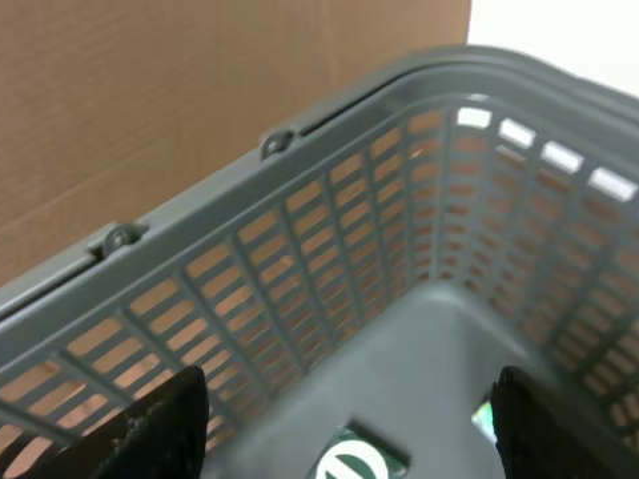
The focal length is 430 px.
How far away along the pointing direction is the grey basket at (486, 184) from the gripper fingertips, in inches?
9.9
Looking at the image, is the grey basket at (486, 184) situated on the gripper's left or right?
right
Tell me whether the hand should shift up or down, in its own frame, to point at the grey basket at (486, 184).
down
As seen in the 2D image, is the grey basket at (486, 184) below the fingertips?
no
